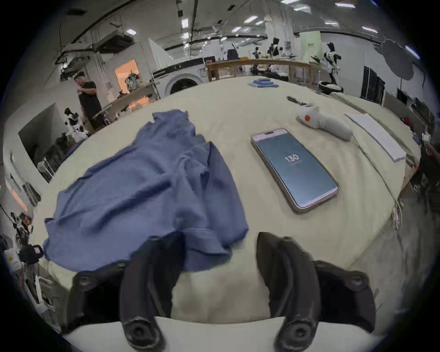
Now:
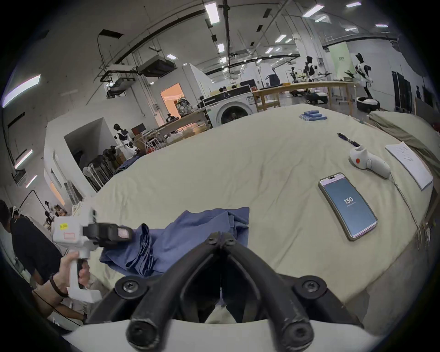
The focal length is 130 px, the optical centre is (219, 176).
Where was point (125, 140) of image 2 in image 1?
[75, 124]
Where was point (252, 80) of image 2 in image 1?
[213, 57]
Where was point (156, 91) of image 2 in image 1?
[110, 68]
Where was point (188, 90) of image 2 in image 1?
[144, 66]
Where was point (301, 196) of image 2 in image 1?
[226, 155]
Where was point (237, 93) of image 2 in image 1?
[188, 65]
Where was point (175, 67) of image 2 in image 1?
[133, 42]
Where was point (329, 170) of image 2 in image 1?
[268, 126]
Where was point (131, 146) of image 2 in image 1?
[82, 130]
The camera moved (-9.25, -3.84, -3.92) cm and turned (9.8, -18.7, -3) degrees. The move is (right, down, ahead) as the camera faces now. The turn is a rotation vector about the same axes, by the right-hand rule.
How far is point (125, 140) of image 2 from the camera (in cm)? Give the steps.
Match in image 1: (75, 124)
Lens distortion: too large to triangulate
Depth by eye ≈ 330.5 cm
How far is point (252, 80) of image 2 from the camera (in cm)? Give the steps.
Match in image 1: (213, 57)
Lens distortion: too large to triangulate
Depth by eye ≈ 638.1 cm
